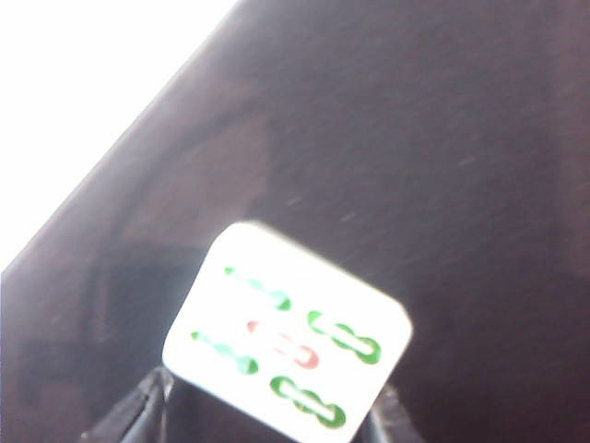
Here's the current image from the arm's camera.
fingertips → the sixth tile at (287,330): 0.02 meters
